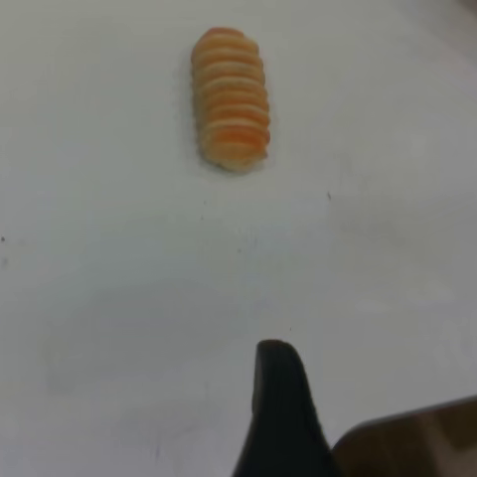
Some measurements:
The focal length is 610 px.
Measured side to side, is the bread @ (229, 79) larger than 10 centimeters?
No.
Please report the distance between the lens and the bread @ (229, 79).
Around 20.3 inches.
